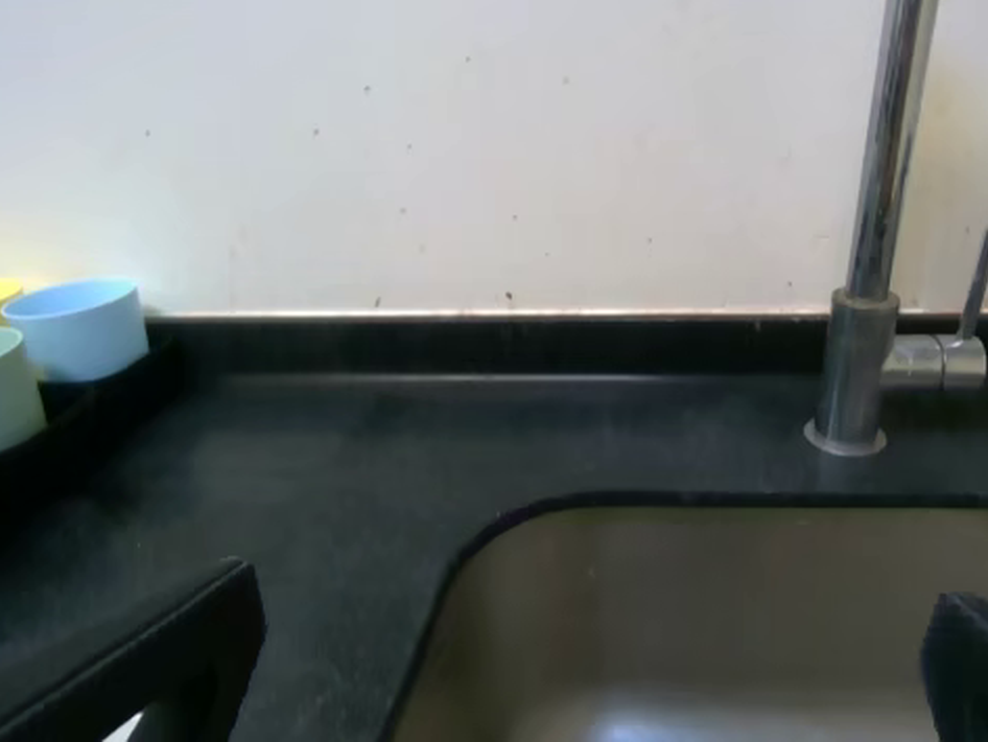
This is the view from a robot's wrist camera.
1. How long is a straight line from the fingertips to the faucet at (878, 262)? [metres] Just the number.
0.349
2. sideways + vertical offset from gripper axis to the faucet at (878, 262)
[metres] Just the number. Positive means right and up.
(0.158, -0.053)
